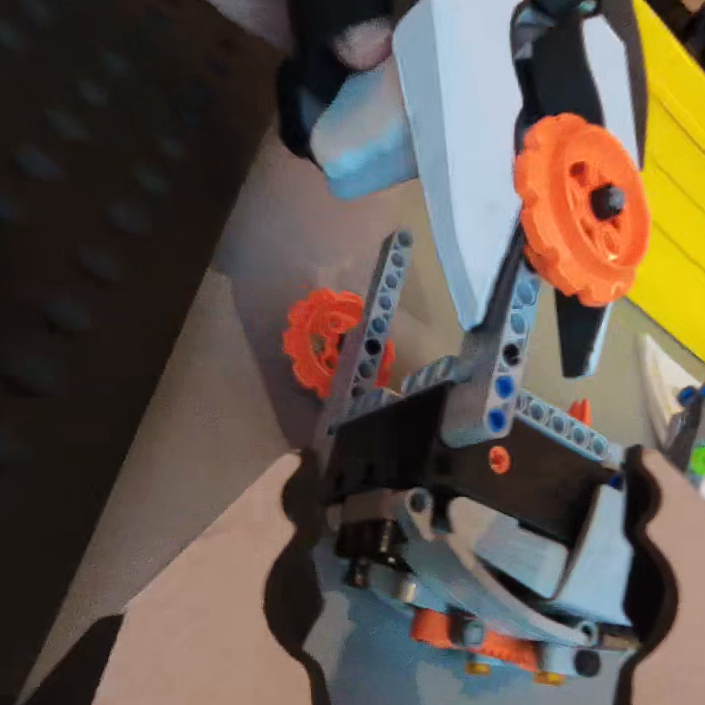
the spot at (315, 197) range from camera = 32.6 cm
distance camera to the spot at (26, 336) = 18.0 cm
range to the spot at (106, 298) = 20.1 cm
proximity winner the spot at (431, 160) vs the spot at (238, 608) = The spot at (238, 608)
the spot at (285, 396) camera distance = 24.1 cm
